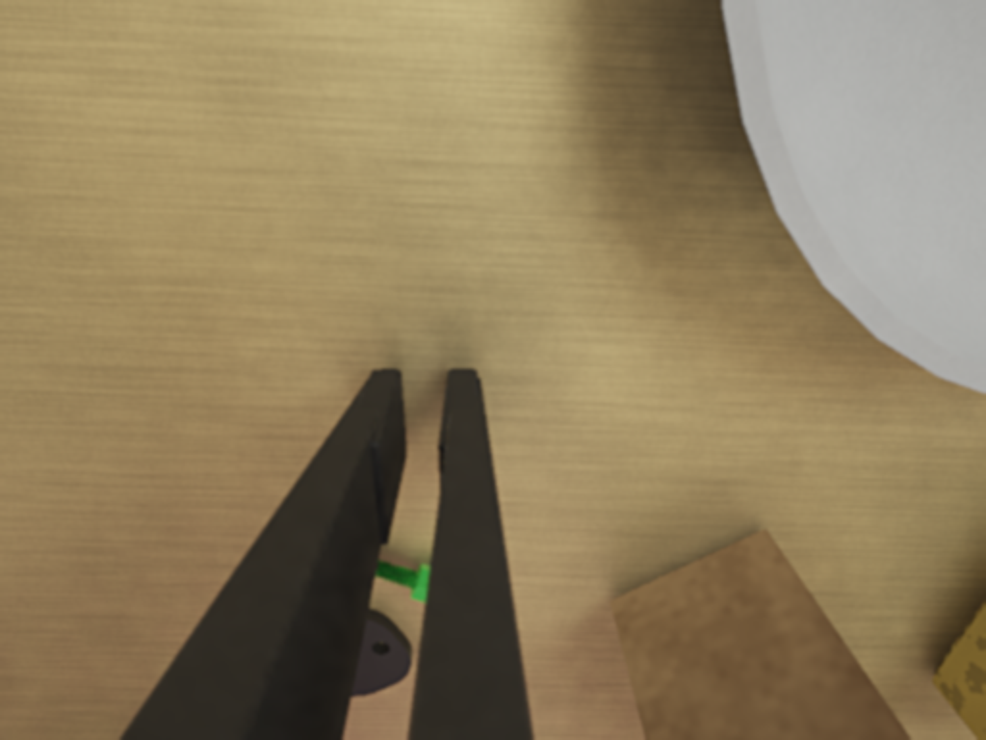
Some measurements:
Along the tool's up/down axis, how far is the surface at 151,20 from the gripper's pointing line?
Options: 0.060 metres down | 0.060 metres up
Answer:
0.060 metres up
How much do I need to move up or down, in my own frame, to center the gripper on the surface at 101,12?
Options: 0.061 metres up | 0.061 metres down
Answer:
0.061 metres up
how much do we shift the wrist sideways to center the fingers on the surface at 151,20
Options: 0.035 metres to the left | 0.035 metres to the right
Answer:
0.035 metres to the left
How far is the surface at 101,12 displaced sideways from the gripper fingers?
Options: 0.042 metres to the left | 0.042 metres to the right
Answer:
0.042 metres to the left
